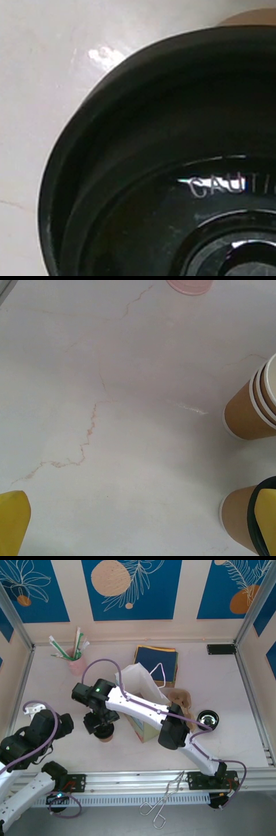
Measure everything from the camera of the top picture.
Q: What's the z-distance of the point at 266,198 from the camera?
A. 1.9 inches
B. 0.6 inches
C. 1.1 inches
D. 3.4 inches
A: D. 3.4 inches
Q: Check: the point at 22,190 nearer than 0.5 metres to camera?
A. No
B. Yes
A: B. Yes
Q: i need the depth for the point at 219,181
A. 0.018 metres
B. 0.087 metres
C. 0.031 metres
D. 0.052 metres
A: B. 0.087 metres
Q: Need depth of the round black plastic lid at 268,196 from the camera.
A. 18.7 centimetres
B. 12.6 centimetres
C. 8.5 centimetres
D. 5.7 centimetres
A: C. 8.5 centimetres
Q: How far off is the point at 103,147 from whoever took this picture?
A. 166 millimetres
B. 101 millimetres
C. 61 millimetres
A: B. 101 millimetres
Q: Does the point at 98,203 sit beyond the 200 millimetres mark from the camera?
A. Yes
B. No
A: B. No
